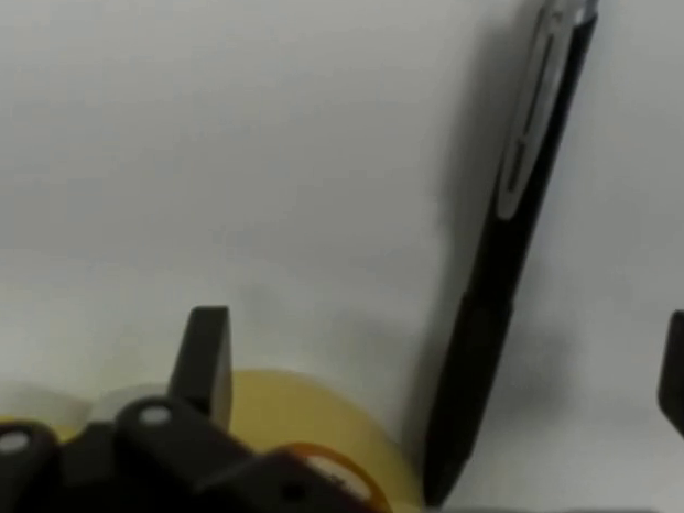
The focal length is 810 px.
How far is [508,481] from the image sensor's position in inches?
7.98

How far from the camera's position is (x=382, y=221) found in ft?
0.585

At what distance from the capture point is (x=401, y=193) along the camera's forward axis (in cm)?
17.5

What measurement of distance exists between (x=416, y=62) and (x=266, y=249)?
0.173ft

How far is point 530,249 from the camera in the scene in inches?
7.05

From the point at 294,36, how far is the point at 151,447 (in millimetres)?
91

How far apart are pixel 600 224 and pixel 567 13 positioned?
47 mm

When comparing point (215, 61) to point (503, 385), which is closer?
point (215, 61)

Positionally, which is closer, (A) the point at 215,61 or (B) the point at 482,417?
(A) the point at 215,61

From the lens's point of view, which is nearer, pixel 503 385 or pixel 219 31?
pixel 219 31

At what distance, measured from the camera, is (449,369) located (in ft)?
0.608

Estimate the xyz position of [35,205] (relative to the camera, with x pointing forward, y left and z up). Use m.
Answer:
(0.181, 0.070, 0.012)

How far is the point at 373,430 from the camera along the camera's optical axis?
0.192m

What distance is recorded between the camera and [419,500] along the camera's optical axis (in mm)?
195

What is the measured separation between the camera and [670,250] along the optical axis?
178 mm

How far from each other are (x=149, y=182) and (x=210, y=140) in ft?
0.057

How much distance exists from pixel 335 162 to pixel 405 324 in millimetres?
42

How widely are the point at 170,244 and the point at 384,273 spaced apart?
49 mm

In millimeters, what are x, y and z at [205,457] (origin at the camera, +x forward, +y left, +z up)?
(105, 18, -26)

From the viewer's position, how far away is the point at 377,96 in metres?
0.168

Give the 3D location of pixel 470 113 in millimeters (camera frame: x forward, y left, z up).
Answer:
(168, -27, 30)
